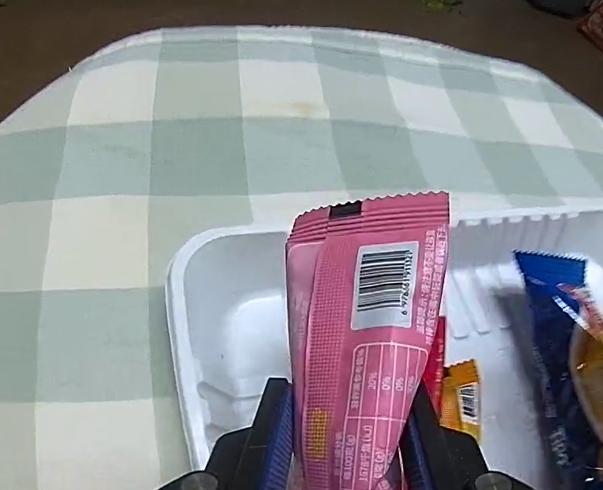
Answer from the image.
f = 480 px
distance the spot at (191, 66) to the spot at (465, 41) (centimetres) = 149.2
depth to the spot at (465, 41) (centimetres) = 152.6
viewer distance to the spot at (75, 480) (centimetres) = 17.0
the spot at (208, 385) → the spot at (225, 325) length (centimetres) = 4.3
